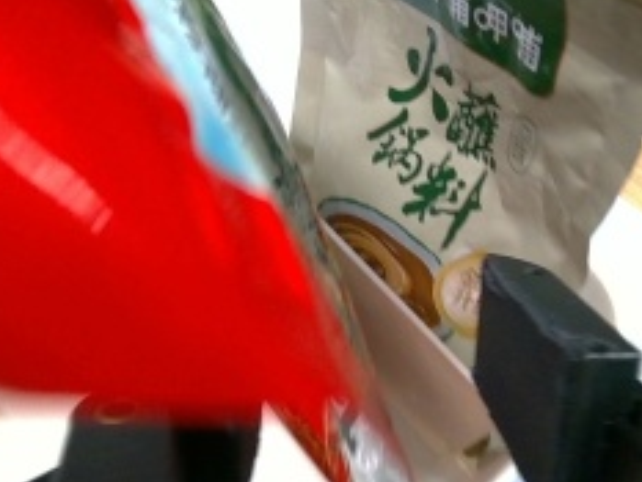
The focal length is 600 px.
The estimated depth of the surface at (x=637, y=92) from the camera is 0.117 m.
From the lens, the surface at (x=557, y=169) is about 0.149 m away.
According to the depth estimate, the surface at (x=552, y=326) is 0.076 m from the camera.
